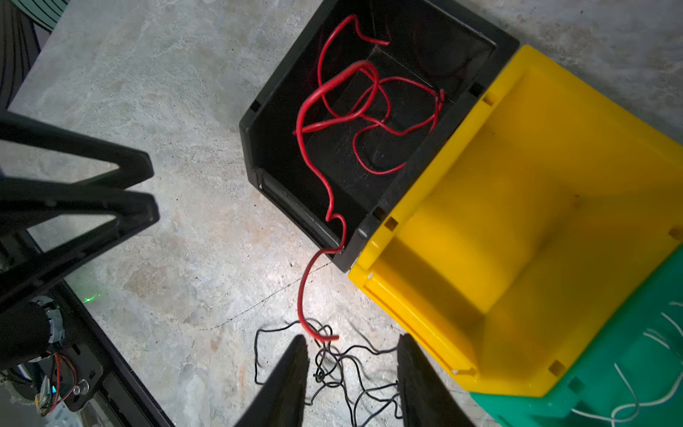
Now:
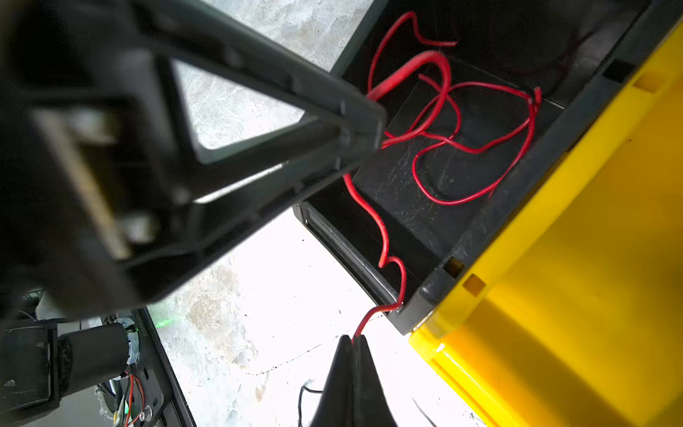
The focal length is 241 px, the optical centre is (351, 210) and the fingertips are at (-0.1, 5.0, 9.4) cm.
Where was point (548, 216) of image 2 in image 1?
[434, 179]
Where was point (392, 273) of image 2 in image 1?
[336, 226]
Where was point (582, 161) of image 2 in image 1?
[456, 143]
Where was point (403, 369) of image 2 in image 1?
[344, 302]
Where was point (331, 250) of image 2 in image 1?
[285, 211]
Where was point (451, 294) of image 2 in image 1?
[377, 231]
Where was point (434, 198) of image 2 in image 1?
[369, 168]
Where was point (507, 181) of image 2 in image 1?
[414, 155]
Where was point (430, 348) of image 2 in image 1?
[363, 277]
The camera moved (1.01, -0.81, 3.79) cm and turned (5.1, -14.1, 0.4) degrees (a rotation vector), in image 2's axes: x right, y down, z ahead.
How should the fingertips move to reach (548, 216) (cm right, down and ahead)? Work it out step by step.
Same point in image 1: (434, 179)
Lens distortion: small
Without the rotation = (434, 179) rotated by (-5.1, 14.1, -0.4) degrees = (507, 197)
Shift in x = 507 - 548 = -41 px
Pixels from centre = 507 - 351 = 156 px
Depth = (focal length * move right - pixels from centre * move ahead) / shift = (241 * 1.01 - 156 * 3.79) / (-41) = (243.41 - 591.24) / (-41) = -347.83 / (-41) = 8.5 cm
Right of the camera = (x - centre x) * depth / focal length = (548 - 351) * 8.5 / 241 = 6.9 cm
Down from the camera = (y - centre y) * depth / focal length = (216 - 210) * 8.5 / 241 = 0.2 cm
Offset = (right, down, depth) - fingertips = (6.9, 0.2, 8.5) - (-0.1, 5.0, 9.4) = (7.0, -4.8, -0.9) cm
Would closing now pinch that exact spot? no
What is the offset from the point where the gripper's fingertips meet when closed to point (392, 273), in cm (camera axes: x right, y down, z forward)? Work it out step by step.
Same point in image 1: (336, 226)
Lens distortion: small, but non-square pixels can throw off triangulation
Depth by eye ~ 15.4 cm
Right of the camera ~ 2.7 cm
Down from the camera ~ 3.8 cm
Offset = (right, down, depth) - fingertips = (2.7, 3.8, 15.4) - (-0.1, 5.0, 9.4) = (2.8, -1.2, 6.0) cm
Would closing now pinch that exact spot? no
